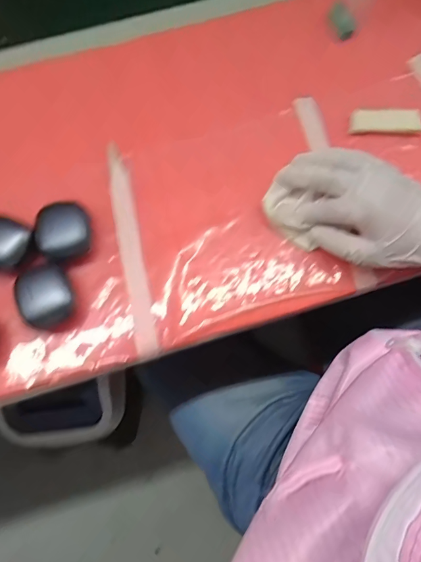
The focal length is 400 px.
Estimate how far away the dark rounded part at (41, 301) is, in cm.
35.4
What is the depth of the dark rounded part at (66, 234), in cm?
36.8
